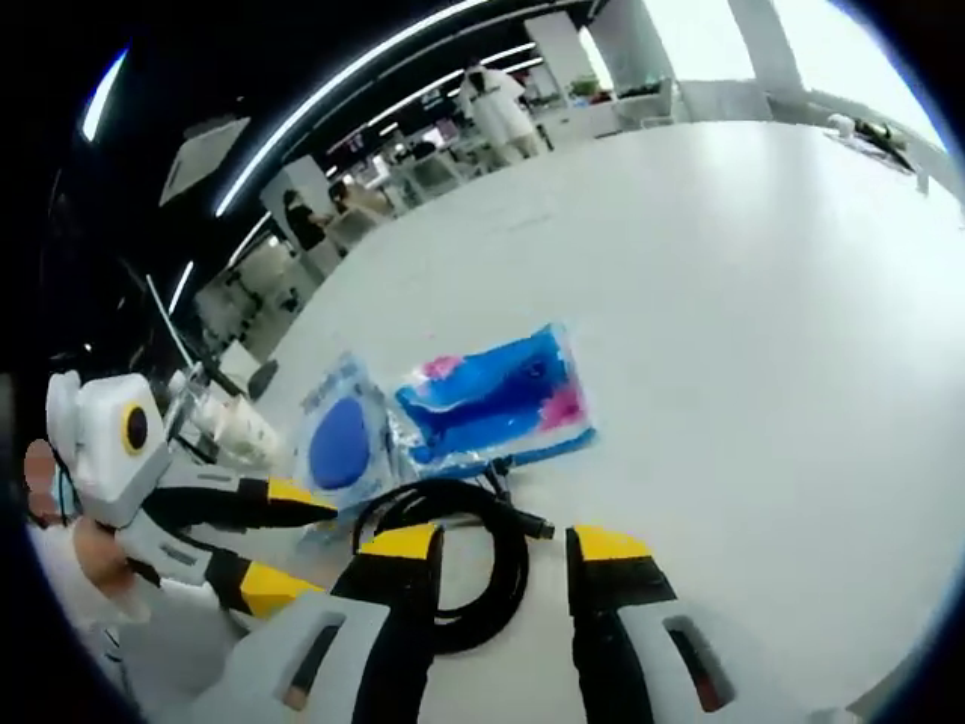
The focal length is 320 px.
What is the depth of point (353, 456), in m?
0.25
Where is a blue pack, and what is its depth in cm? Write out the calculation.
Location: (504, 400)
Edges: (396, 436), (577, 382)
Span in pixels = √((577 − 396)² + (436 − 382)²) = 189 px
Physical span ≈ 13.1 cm
Distance from the camera = focal length × physical span ÷ span in pixels = 320 × 13.1 ÷ 189 = 22.2 cm
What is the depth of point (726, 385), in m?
0.16
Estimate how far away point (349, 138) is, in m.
2.47
